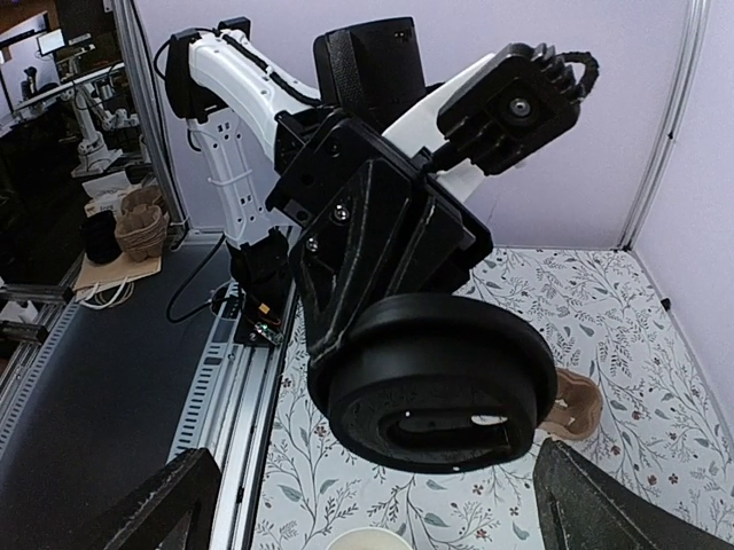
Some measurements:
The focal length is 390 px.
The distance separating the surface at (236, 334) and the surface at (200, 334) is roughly 70 mm.
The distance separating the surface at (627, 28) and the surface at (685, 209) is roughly 356 mm.
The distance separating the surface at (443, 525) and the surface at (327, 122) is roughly 436 mm.
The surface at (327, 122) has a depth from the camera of 161 mm.
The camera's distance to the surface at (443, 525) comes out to 384 mm.
